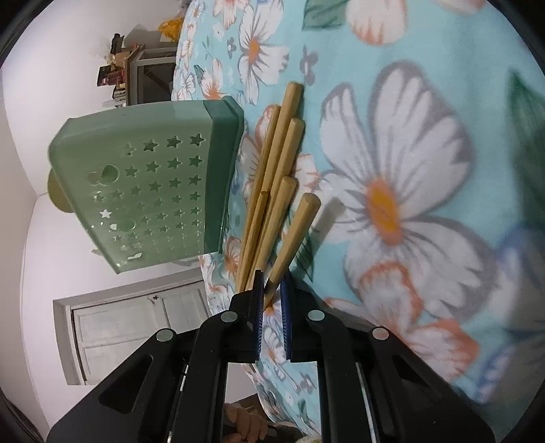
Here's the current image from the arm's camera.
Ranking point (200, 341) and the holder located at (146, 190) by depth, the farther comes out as the holder located at (146, 190).
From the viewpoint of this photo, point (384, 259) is 6 centimeters away.
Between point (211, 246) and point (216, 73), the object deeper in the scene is point (211, 246).
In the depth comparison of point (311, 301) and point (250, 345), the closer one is point (250, 345).
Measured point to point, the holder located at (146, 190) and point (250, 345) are 15 centimeters apart.
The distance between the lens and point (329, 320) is 7 centimeters.
